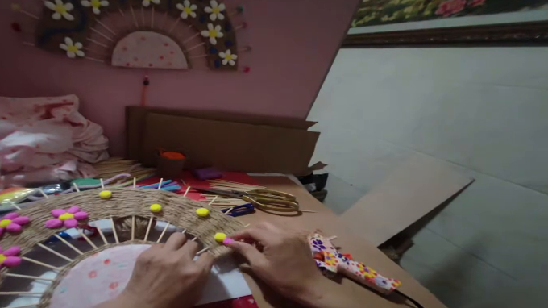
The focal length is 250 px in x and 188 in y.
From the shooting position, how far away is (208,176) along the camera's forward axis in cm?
58.8

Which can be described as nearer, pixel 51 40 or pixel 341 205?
pixel 51 40

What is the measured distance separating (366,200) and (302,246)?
1.387 metres

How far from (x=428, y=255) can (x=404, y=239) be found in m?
0.122

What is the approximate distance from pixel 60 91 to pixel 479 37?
1547 millimetres

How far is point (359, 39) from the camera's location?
175.0cm

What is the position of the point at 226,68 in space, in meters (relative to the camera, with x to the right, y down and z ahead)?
(-0.109, -0.246, 0.575)

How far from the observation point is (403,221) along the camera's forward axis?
142.5cm

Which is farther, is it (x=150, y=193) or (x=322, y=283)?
(x=150, y=193)

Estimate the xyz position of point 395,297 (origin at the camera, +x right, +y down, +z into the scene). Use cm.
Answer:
(15.7, 25.5, 35.9)

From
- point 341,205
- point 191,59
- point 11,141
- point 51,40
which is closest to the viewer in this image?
point 11,141

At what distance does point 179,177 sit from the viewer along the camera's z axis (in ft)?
1.794

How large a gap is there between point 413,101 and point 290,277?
4.892 ft

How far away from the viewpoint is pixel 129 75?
1.580ft

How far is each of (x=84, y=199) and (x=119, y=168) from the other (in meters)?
0.231

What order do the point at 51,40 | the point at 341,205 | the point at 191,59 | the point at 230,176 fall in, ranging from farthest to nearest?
1. the point at 341,205
2. the point at 230,176
3. the point at 191,59
4. the point at 51,40

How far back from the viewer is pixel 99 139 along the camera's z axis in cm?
47.5

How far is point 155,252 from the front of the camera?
0.232 metres

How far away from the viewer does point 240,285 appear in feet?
0.998

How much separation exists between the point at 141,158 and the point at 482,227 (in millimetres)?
1415

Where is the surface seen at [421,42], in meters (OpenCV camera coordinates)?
(0.637, -0.669, 1.481)

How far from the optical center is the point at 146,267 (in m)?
0.217

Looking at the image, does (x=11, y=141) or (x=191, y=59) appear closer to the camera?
(x=11, y=141)
